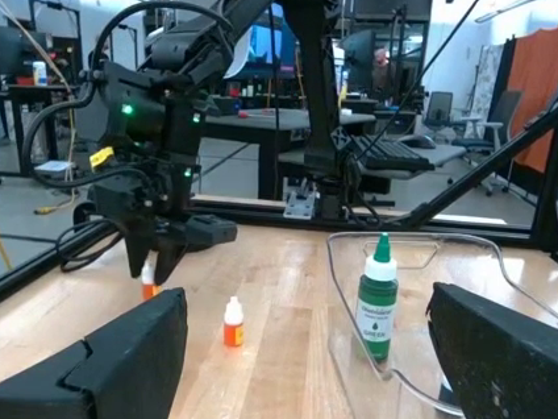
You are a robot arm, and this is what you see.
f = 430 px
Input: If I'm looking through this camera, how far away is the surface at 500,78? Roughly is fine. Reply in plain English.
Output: Relative to the camera, the surface at 500,78 sits at a depth of 433 centimeters.
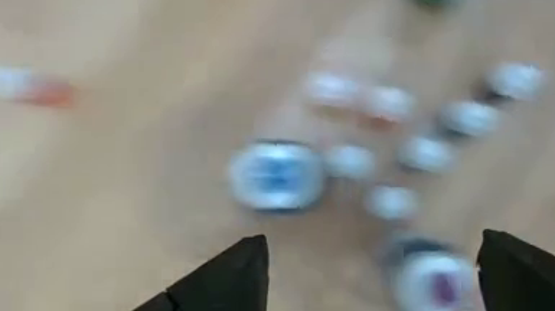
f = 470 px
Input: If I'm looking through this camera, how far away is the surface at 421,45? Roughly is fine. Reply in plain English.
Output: Relative to the camera, the surface at 421,45 sits at a depth of 30 centimeters.
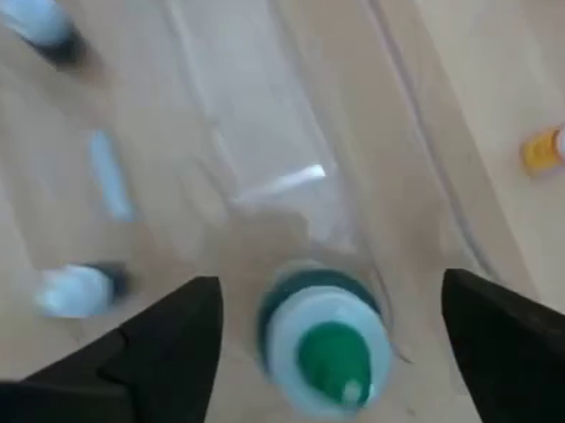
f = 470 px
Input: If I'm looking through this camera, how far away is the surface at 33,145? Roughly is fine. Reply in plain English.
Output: Relative to the camera, the surface at 33,145 sits at a depth of 21 centimeters.
